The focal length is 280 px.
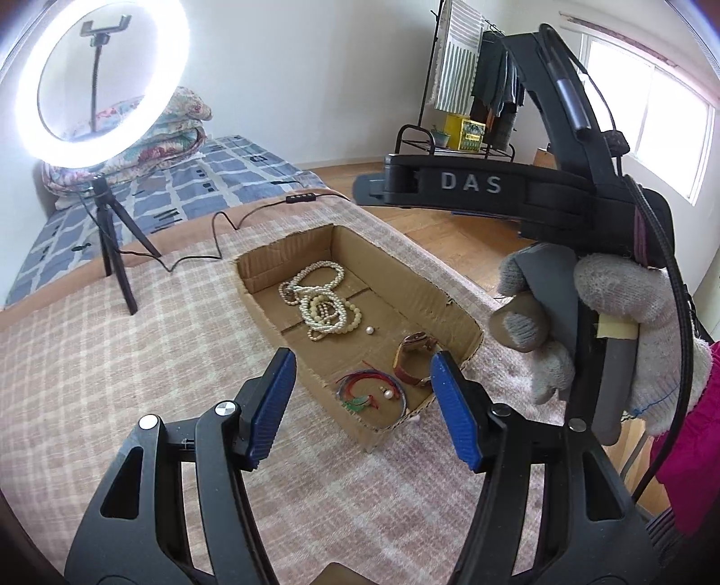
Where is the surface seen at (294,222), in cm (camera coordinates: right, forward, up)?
(-12.7, 51.5, 11.8)

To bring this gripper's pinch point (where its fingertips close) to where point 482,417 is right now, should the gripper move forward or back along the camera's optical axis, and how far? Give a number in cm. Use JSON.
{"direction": "back", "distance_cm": 6.0}

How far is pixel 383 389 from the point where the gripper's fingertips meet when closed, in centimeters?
15.7

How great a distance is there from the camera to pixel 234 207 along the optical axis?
549 millimetres

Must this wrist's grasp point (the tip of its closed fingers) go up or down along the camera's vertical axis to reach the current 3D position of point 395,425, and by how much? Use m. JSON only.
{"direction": "down", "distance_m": 0.070}

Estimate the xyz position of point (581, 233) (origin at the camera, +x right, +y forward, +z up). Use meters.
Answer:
(0.080, 0.076, 0.018)

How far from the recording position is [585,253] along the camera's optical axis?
0.083 meters

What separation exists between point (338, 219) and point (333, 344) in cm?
30.6

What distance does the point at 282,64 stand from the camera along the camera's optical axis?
1.198 meters

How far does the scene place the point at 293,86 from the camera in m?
1.335

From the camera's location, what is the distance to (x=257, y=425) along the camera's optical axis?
6.9 centimetres

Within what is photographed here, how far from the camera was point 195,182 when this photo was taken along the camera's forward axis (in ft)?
2.331

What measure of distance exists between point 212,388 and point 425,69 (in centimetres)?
251.2

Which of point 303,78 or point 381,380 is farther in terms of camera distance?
point 303,78

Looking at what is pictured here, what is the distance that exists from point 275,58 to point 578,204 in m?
1.755

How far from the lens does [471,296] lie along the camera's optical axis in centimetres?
39.5

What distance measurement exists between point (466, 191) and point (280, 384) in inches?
3.69

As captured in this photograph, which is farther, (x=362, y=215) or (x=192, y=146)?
(x=192, y=146)

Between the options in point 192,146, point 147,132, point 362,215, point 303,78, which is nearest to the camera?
point 362,215

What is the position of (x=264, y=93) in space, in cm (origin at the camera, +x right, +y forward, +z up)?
(-56.3, 126.5, 110.5)

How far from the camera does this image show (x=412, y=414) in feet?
0.635

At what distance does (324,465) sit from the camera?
0.207 meters

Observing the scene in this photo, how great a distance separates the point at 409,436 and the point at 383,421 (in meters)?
0.030

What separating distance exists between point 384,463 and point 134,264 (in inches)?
19.27

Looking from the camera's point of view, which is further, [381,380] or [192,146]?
[192,146]

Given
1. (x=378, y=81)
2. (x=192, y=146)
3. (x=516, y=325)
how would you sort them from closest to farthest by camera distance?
(x=516, y=325)
(x=192, y=146)
(x=378, y=81)

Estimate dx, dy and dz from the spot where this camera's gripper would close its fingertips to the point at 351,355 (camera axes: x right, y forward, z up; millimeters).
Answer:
(-10, 170, -45)
